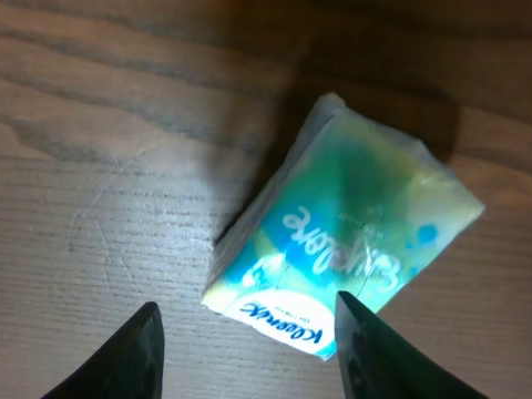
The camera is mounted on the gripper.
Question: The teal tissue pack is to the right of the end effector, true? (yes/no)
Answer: Yes.

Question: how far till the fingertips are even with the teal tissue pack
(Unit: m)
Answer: ~0.016 m.

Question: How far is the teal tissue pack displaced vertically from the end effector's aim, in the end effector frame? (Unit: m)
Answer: 0.026 m up.

